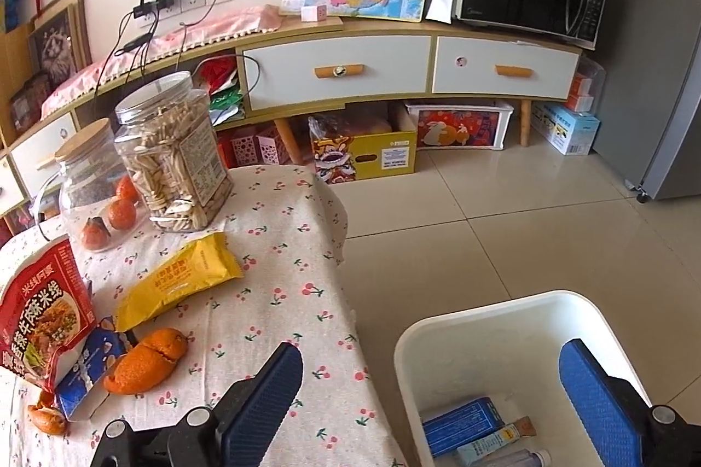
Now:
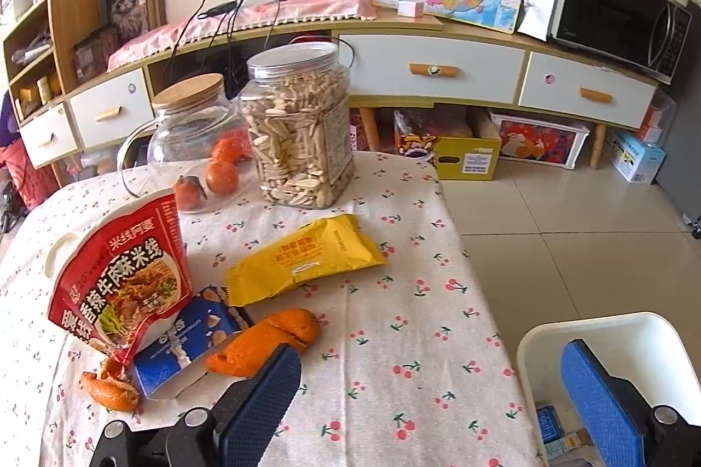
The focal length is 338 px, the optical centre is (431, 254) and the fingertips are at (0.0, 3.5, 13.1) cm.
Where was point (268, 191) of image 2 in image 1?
[156, 221]
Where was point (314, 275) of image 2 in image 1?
[178, 295]
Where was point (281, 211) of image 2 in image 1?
[167, 238]
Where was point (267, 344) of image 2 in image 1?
[141, 363]
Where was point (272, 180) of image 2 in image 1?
[155, 210]
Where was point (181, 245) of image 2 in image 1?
[79, 283]
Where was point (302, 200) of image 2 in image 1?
[182, 225]
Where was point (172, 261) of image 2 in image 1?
[71, 298]
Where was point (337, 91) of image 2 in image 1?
[195, 115]
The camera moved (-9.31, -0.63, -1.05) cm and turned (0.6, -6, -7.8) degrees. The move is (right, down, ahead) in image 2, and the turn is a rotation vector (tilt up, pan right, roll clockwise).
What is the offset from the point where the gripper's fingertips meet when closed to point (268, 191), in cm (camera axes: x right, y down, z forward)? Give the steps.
Match in image 1: (156, 221)
Lens distortion: too large to triangulate
Depth ≈ 31.3 cm
Right of the camera ≈ -16.6 cm
Down from the camera ≈ -6.5 cm
Offset = (right, down, depth) - fingertips = (-16.6, -6.5, 31.3) - (0.0, 3.5, 13.1) = (-16.6, -10.0, 18.2) cm
Is that point where the fingertips would close? no
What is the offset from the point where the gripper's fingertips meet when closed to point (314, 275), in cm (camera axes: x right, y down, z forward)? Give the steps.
Match in image 1: (178, 295)
Lens distortion: too large to triangulate
Depth ≈ 24.3 cm
Right of the camera ≈ -8.7 cm
Down from the camera ≈ 1.5 cm
Offset = (right, down, depth) - fingertips = (-8.7, 1.5, 24.3) - (0.0, 3.5, 13.1) = (-8.7, -2.0, 11.2) cm
Is that point where the fingertips would close? no
